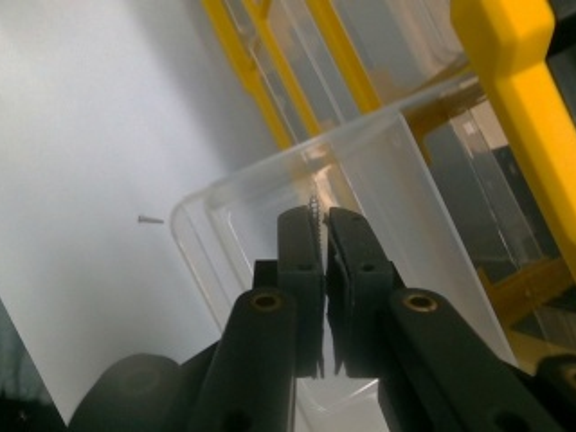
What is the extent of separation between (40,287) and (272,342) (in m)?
0.39

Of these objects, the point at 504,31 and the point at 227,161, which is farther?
the point at 227,161

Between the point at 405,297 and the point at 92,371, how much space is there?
38.8 cm

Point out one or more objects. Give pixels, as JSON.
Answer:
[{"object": "clear plastic drawer", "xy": [371, 171]}, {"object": "small screw", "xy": [314, 211]}]

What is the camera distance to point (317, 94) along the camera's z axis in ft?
0.91

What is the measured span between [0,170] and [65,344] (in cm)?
17.7

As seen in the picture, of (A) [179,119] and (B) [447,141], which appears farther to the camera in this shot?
(A) [179,119]

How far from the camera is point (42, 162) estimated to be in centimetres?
37.2

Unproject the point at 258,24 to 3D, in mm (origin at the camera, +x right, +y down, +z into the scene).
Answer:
(-23, -146, 297)

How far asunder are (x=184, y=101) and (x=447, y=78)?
30.6 cm

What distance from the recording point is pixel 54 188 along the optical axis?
373mm

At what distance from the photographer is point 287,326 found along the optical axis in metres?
0.06

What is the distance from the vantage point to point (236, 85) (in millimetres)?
408

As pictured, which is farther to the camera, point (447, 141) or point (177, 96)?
point (177, 96)

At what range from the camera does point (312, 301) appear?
0.260ft

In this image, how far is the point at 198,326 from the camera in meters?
0.39

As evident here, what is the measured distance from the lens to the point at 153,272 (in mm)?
385

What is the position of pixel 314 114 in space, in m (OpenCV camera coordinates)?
(0.020, -0.076, 0.294)
